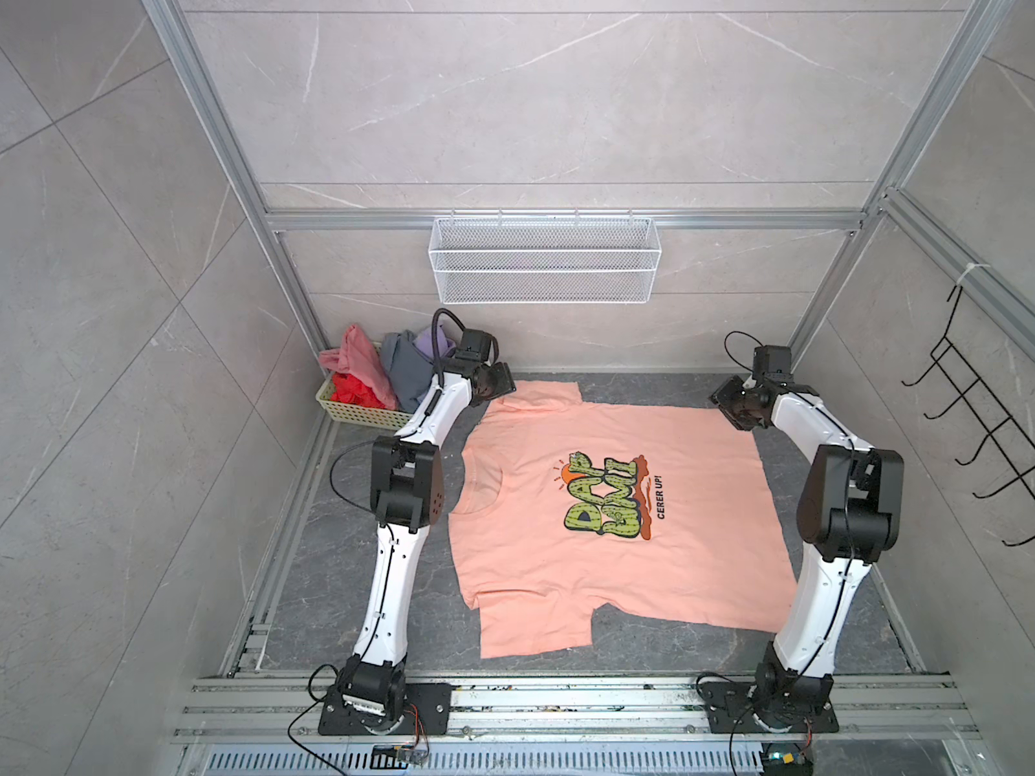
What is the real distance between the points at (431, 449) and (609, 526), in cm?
44.8
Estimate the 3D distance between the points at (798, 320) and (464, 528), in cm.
92.9
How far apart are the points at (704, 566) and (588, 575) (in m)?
0.227
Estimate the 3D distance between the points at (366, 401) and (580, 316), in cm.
52.8
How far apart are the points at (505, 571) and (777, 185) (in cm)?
89.9
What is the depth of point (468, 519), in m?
0.959
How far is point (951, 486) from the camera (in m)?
0.793
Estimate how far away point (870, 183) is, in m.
0.902
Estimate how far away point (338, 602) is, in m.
0.859
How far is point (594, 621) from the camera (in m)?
0.837
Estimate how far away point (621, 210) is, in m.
0.929
